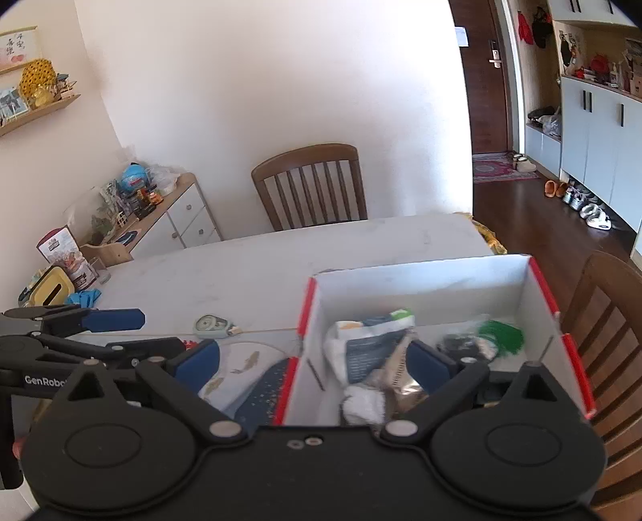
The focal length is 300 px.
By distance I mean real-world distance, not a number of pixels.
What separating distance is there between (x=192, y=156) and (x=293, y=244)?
93.8cm

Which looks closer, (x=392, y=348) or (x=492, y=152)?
(x=392, y=348)

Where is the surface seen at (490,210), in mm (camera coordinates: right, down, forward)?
(1243, -453, 1820)

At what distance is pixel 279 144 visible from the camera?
119.4 cm

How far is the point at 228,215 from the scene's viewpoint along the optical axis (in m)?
1.433

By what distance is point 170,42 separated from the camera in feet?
2.878

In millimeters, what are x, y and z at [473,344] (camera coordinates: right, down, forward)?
(173, 77, 288)

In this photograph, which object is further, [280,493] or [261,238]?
[261,238]

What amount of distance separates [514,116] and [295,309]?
117.35 inches

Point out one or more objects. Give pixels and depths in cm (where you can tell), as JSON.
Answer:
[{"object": "shiny foil pouch", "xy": [401, 380]}, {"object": "red cardboard box", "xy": [538, 308], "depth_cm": 26.8}, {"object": "white table", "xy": [249, 273], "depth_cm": 60.5}, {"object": "pale round tape measure", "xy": [211, 325], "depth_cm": 48.8}, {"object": "patterned mat", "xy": [244, 367], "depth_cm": 42.1}]

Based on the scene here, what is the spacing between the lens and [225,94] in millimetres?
1053

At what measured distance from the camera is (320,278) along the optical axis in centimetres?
36.8

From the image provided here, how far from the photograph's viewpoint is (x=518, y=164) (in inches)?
83.00

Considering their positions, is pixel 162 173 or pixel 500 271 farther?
pixel 162 173

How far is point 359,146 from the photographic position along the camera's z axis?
1.175 metres

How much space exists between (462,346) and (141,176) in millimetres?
1430

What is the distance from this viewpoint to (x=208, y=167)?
127.7cm

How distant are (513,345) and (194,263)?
2.231 ft
